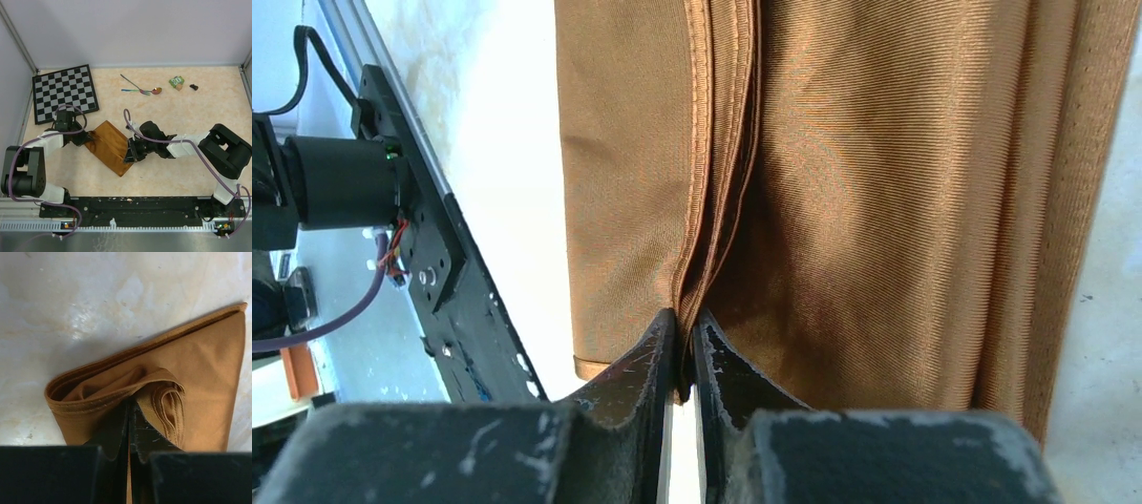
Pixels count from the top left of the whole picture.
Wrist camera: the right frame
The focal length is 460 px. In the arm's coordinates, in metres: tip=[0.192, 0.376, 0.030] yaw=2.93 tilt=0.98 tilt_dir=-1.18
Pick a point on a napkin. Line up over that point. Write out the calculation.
Napkin: pixel (881, 200)
Going straight down, the gripper lands at: (706, 312)
Gap right in the image ≈ 0.059 m
Gap up in the image ≈ 0.038 m
Image right, in the arm's axes = (cos(yaw), sin(yaw)) = (cos(2.93), sin(2.93)) = (-0.978, 0.210)
Image up, in the arm's axes = (-sin(yaw), cos(yaw)) = (-0.210, -0.978)
Move = gap right × image right + gap up × image up = 0.059 × (-0.978, 0.210) + 0.038 × (-0.210, -0.978) = (-0.066, -0.025) m
Target = tip + move = (0.192, 0.376) + (-0.066, -0.025) = (0.126, 0.351) m
Distance to move = √((-0.066)² + (-0.025)²) = 0.071 m
Lined up before moving (within 0.02 m)? 0.071 ≥ 0.02, so no
